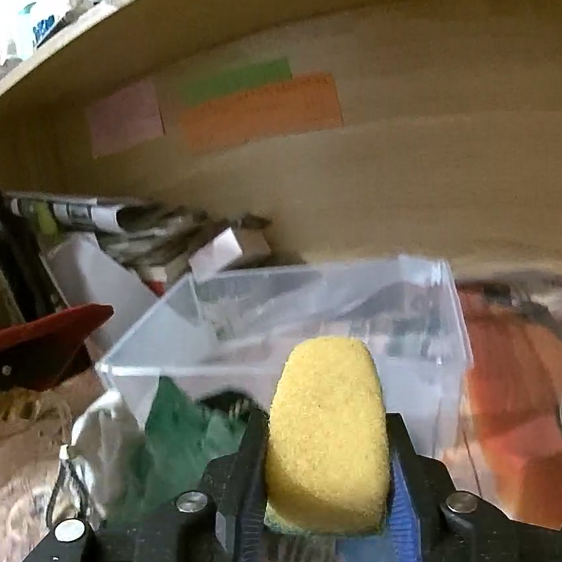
Jaw opening for the yellow sponge in cm? Format: JSON
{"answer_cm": 3.1}

